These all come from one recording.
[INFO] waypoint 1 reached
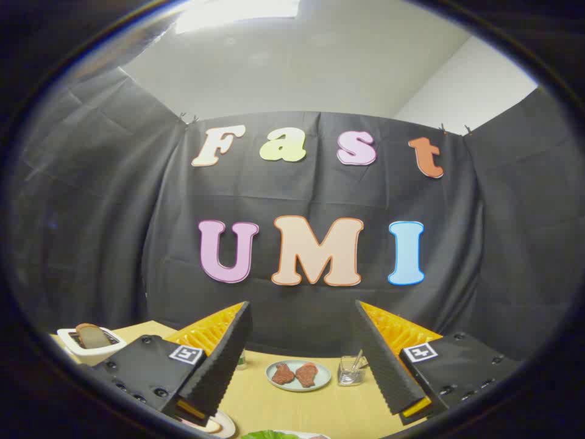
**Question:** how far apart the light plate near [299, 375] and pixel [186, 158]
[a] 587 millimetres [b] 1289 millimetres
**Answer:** [b]

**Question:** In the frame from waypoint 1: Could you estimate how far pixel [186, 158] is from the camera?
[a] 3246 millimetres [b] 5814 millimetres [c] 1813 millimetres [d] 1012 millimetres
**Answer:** [d]

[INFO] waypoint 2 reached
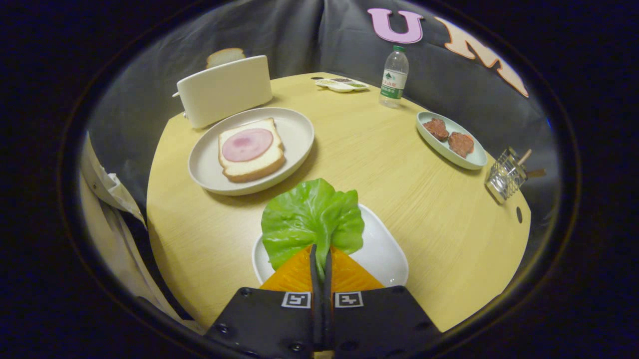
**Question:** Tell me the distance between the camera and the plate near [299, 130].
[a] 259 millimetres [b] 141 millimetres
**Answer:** [a]

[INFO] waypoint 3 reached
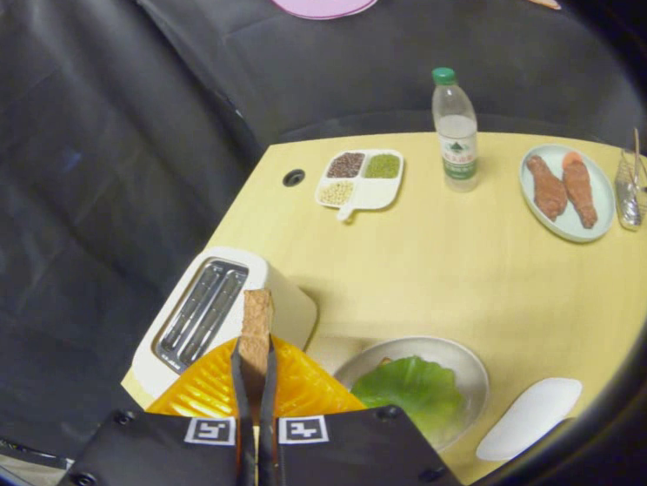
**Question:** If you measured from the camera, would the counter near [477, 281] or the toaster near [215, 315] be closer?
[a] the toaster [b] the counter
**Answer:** [a]

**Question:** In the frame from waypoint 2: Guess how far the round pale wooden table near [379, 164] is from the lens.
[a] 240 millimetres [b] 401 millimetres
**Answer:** [a]

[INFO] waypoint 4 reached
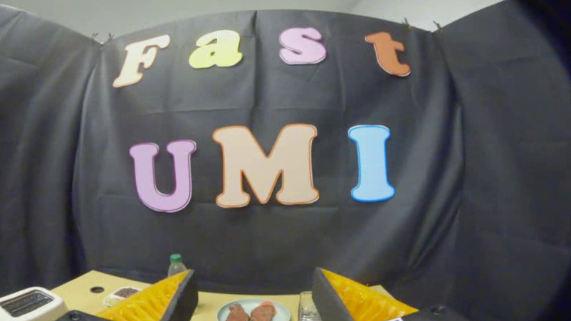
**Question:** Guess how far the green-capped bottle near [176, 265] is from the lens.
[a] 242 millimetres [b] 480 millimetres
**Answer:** [b]

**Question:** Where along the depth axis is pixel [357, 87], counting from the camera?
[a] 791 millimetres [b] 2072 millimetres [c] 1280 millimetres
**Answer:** [a]

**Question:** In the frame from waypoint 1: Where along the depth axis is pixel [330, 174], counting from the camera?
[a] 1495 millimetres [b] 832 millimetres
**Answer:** [b]

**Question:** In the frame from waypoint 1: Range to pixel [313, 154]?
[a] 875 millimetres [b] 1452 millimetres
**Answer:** [a]

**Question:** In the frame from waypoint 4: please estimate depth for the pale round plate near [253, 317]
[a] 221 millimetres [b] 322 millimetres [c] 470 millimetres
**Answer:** [c]

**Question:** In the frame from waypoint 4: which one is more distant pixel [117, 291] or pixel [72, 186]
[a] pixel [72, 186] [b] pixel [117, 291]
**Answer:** [a]

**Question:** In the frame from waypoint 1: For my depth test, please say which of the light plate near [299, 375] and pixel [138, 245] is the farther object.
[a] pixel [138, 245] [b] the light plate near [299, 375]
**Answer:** [a]

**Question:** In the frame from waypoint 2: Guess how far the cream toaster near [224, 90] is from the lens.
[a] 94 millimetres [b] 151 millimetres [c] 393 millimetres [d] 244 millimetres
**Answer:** [d]

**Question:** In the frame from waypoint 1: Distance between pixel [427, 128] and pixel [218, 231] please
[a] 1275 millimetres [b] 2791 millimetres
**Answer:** [a]

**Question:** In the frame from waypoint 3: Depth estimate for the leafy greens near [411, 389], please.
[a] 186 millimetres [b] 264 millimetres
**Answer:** [b]

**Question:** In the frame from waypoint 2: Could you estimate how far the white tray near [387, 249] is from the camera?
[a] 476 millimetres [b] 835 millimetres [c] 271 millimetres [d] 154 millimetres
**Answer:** [d]

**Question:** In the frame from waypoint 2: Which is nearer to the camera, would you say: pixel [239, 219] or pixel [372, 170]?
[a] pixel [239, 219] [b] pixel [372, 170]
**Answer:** [a]

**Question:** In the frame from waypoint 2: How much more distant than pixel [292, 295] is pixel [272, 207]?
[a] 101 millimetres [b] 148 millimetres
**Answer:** [a]

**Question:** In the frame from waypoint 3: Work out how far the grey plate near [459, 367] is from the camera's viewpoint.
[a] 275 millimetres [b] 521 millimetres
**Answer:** [a]

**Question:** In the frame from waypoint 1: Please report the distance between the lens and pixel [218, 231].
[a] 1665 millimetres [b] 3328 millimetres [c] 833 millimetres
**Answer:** [c]

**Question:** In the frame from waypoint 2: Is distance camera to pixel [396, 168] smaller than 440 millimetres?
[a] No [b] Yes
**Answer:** [b]

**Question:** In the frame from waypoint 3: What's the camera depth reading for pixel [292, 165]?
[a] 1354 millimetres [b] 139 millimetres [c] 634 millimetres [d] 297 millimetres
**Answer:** [c]

